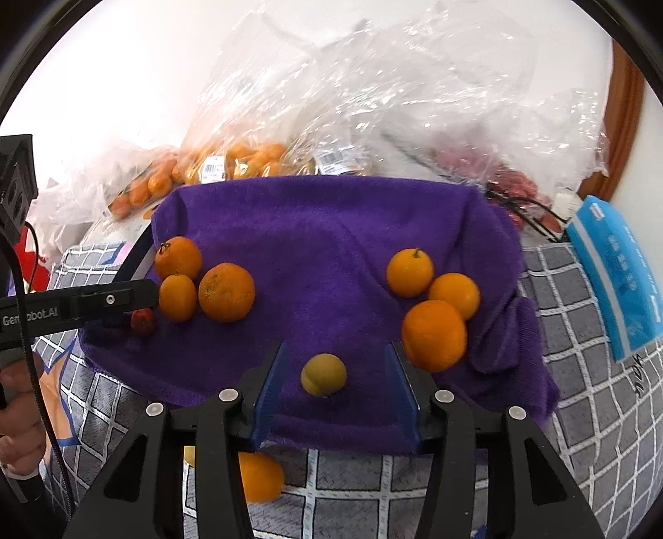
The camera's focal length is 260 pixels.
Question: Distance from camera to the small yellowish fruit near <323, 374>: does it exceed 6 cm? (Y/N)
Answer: Y.

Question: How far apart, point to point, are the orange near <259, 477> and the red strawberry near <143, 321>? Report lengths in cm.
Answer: 14.5 cm.

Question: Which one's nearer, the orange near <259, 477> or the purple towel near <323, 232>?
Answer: The orange.

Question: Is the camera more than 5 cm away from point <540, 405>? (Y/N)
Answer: Y.

